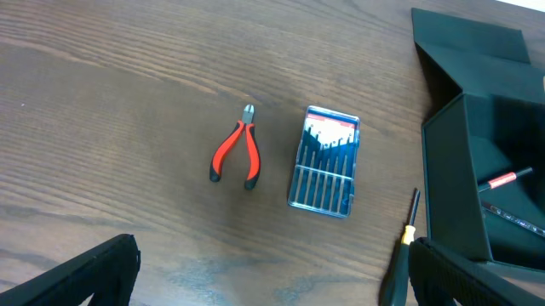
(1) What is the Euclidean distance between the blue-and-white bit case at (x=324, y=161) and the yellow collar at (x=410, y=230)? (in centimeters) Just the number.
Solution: 12.3
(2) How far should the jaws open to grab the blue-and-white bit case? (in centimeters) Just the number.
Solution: 7.3
